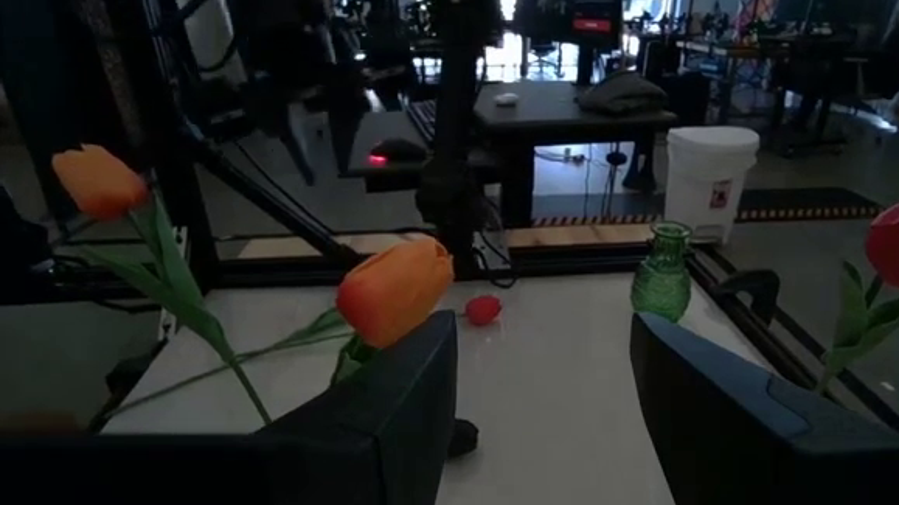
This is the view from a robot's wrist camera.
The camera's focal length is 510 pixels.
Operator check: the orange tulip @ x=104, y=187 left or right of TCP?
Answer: left
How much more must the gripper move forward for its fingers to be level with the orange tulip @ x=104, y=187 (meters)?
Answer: 0.180
